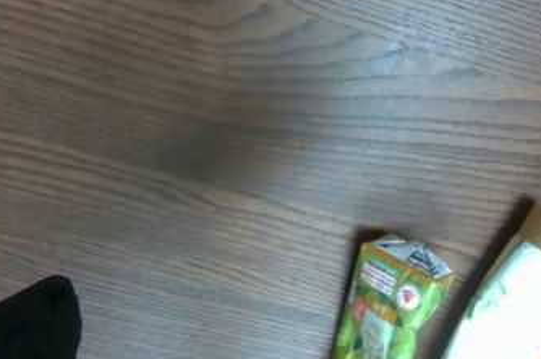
From the end effector fingertips to the green packet at 400,278 it is 23.0 cm.
